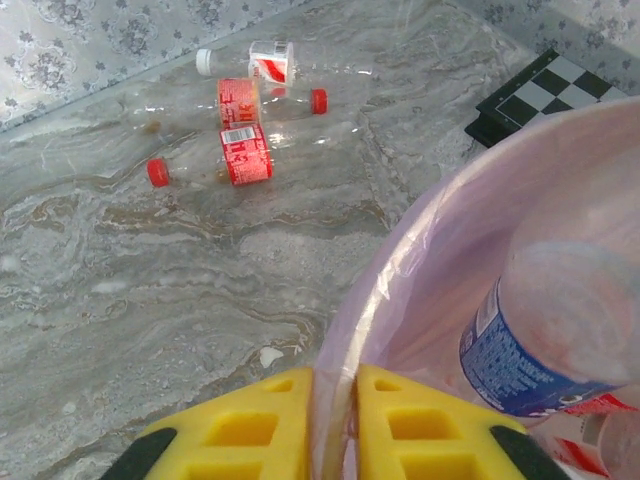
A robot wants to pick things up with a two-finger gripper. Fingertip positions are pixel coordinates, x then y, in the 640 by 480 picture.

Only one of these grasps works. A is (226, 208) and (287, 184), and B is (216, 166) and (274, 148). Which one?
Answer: B

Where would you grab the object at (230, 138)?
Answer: [[216, 165], [276, 152]]

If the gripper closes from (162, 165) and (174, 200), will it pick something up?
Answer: Yes

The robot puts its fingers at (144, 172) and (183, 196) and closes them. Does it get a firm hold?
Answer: Yes

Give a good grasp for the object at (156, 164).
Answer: [[145, 186], [182, 180]]

